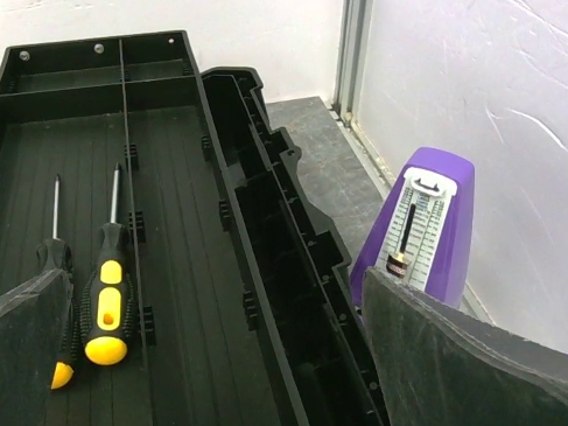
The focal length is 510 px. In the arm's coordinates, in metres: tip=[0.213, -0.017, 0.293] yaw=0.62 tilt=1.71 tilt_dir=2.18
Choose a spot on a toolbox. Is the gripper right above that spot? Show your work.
Toolbox: at (246, 367)
Spot straight below the gripper: (233, 422)
Offset right in the image: about 0.006 m
Offset up in the image: about 0.026 m
Image right, in the arm's axes = (cos(yaw), sin(yaw)) = (cos(0.62), sin(0.62)) = (0.814, 0.581)
Image up, in the arm's axes = (-sin(yaw), cos(yaw)) = (-0.581, 0.814)
Move = offset right * image right + offset up * image up = 0.006 * (0.814, 0.581) + 0.026 * (-0.581, 0.814) = (-0.010, 0.025) m
Goal = tip + move = (0.213, -0.017) + (-0.010, 0.025) = (0.203, 0.008) m
Length of the move = sqrt((-0.010)^2 + 0.025^2) = 0.027 m
Lined up (within 0.02 m)? 0.027 >= 0.02, so no
